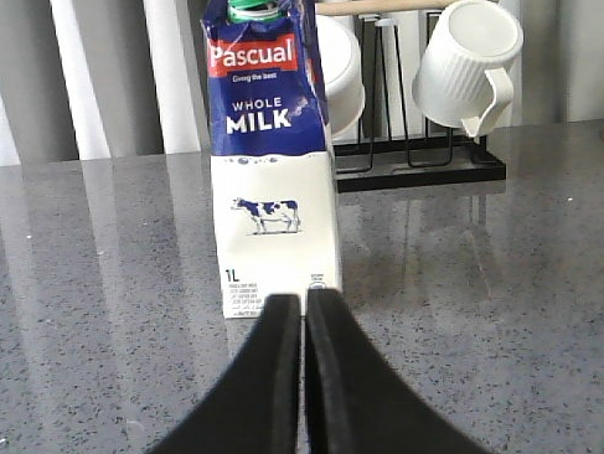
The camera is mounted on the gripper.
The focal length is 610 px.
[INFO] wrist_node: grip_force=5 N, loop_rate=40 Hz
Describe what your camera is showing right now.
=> A blue and white Pascual whole milk carton stands on a speckled grey countertop, with white mugs on a black rack behind it and my dark gripper at the bottom of the view.
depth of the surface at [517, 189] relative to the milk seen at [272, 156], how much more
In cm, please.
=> It's 23 cm farther away.
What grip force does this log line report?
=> The log line reports a grip force of 5 N.
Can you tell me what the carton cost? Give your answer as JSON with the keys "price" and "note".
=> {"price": null, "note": "I can't tell the price of the carton from the picture."}
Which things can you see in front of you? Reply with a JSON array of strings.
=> ["milk carton", "white mugs", "black wire rack", "speckled grey countertop", "dark gripper fingers"]
